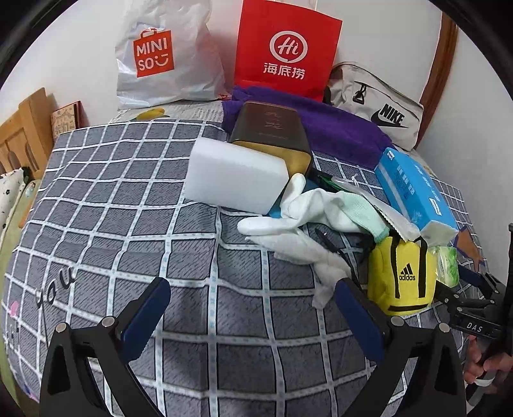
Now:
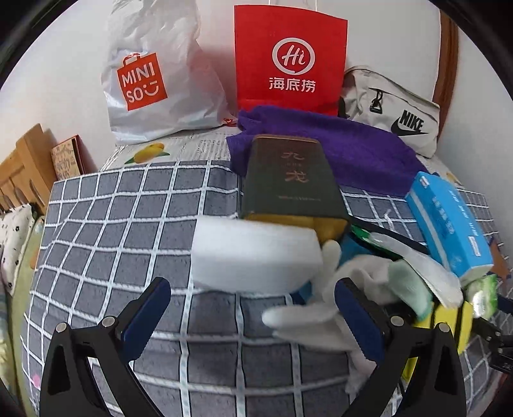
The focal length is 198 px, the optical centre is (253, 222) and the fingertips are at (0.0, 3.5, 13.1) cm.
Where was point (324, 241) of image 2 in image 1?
[293, 173]
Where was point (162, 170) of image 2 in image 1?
[164, 124]
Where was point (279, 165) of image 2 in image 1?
[261, 118]
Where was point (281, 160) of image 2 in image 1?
[263, 116]
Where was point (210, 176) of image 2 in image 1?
[204, 131]
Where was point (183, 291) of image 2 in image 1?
[173, 206]
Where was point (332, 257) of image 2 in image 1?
[297, 182]
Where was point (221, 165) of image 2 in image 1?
[214, 124]
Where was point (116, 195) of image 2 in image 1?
[121, 141]
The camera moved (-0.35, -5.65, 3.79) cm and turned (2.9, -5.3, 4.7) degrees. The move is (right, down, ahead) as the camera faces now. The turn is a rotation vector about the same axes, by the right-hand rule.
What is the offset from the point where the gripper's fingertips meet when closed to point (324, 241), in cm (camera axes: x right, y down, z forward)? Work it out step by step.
Match in image 1: (293, 173)
Lens distortion: small
Corrected for the turn = (293, 173) rotated by (-2.9, 5.3, -4.7) degrees = (308, 179)
Disparity in y = 179 − 241 = -62 px
Pixels from centre = 179 − 222 = -43 px
Depth = (focal length × move down − pixels from centre × move ahead) ÷ disparity = (198 × (-5.65) − (-43) × 3.79) ÷ (-62) = (-1118.7 − (-162.97)) ÷ (-62) = -955.73 ÷ (-62) = 15.4 cm
Right of the camera ≈ 5.8 cm
Down from the camera ≈ 1.5 cm
Offset = (right, down, depth) − fingertips = (5.8, 1.5, 15.4) − (0.0, 3.5, 13.1) = (5.8, -2.0, 2.3) cm
Would closing now pinch that exact spot? no
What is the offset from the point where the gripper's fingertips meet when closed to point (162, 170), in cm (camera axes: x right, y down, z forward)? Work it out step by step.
Match in image 1: (164, 124)
Lens distortion: too large to triangulate
Estimated depth ≈ 23.1 cm
Right of the camera ≈ -11.8 cm
Down from the camera ≈ -6.8 cm
Offset = (right, down, depth) − fingertips = (-11.8, -6.8, 23.1) − (0.0, 3.5, 13.1) = (-11.8, -10.3, 10.0) cm
Would closing now pinch that exact spot? no
